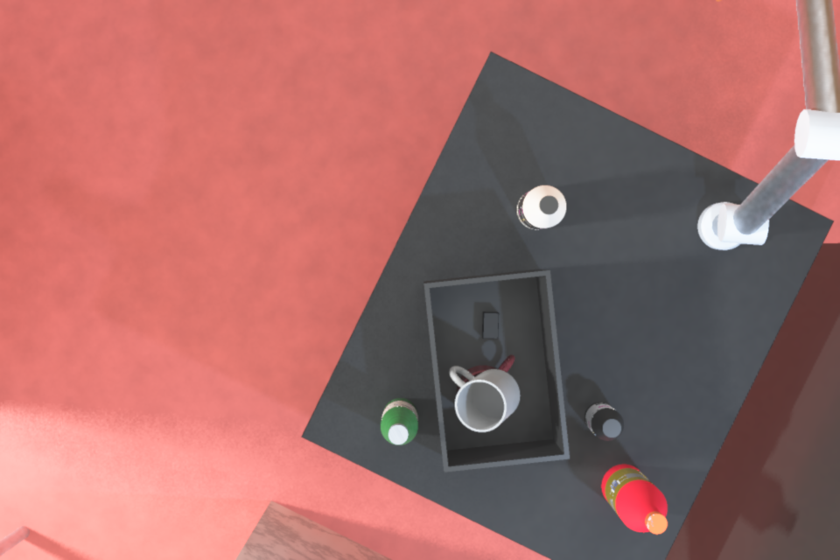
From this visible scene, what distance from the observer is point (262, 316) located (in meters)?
2.752

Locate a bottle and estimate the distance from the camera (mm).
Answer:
(604, 421), 2013 mm

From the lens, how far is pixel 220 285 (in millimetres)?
2751

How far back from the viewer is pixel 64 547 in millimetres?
2762

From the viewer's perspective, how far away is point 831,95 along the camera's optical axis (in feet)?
5.241

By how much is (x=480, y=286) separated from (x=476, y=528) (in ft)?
2.717

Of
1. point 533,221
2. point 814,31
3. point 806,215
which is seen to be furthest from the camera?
point 806,215

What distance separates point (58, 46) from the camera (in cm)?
274.0

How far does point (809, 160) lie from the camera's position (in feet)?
5.356

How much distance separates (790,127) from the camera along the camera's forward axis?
274.5cm

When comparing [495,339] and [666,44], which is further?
[666,44]

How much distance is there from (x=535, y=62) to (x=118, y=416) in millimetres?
1205

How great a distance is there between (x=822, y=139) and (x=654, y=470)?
770mm

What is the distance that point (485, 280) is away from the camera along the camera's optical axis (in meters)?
1.965

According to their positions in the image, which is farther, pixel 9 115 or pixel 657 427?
pixel 9 115

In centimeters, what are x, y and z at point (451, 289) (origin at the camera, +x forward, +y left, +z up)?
(213.3, -5.3, -1.6)

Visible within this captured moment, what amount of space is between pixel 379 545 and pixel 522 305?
0.873 metres

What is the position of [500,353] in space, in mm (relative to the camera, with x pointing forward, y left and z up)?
(2135, -139, -125)
